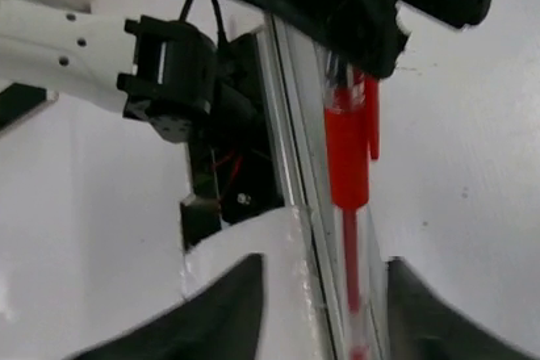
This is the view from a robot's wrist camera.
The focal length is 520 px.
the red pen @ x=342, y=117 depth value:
0.12 metres.
